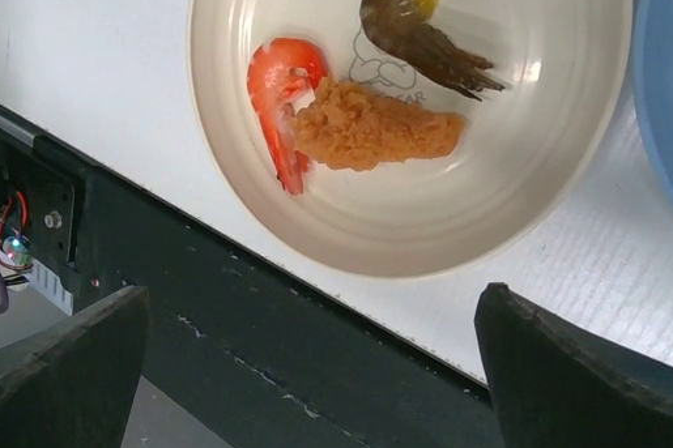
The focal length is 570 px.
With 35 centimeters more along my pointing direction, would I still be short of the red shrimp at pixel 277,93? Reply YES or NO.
NO.
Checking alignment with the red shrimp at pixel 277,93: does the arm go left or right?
Left.
